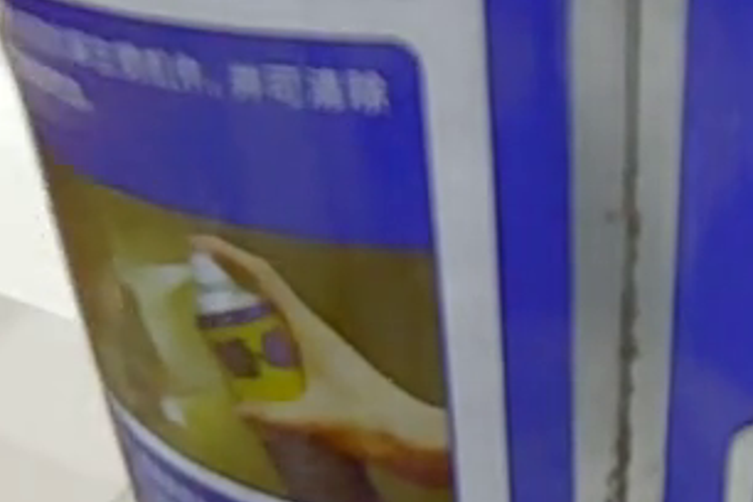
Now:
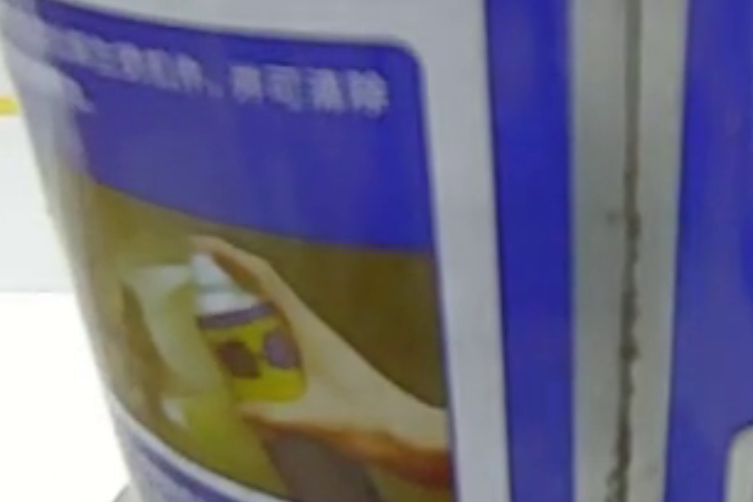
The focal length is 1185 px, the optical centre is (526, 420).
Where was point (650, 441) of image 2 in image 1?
moved
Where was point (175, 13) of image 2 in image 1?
on the gripper
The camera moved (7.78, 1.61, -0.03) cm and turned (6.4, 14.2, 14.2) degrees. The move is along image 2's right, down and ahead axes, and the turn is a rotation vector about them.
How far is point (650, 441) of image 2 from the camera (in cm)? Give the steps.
In image 1: it moved, so can't triangulate
Depth ≈ 6.3 cm
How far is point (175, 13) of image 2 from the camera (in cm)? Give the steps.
In image 1: it moves with the camera, so can't triangulate
Depth ≈ 5.6 cm
